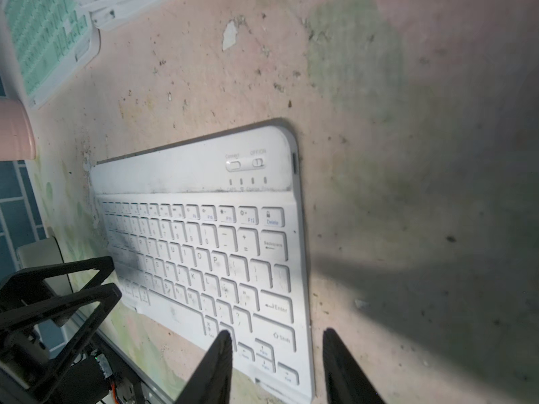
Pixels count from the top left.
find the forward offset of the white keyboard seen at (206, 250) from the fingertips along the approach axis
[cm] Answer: That'd be 6.8 cm.
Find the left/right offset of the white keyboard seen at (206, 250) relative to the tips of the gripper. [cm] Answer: It comes to 4.6 cm left.
